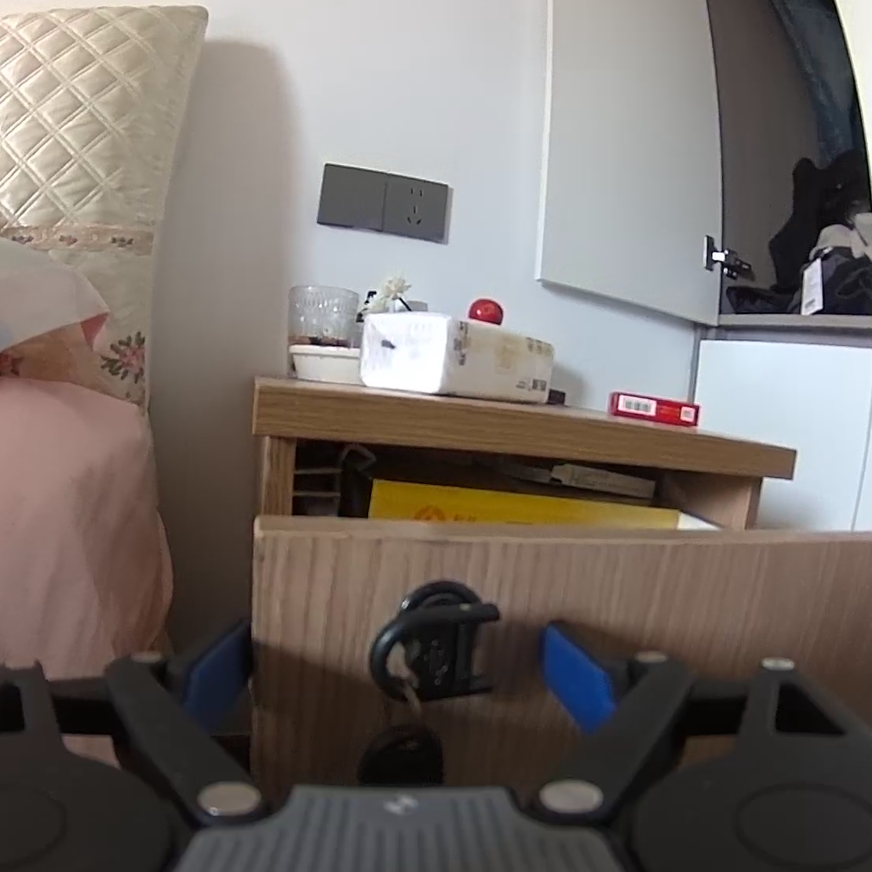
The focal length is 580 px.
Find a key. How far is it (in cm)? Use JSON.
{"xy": [435, 661], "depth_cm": 13.0}
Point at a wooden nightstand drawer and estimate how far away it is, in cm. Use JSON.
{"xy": [596, 589], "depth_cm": 14.5}
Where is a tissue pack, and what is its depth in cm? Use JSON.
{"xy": [457, 353], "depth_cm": 39.3}
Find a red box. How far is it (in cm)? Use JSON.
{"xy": [653, 406], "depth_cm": 51.2}
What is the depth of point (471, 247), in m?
0.753
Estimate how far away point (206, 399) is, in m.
0.698
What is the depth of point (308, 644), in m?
0.133
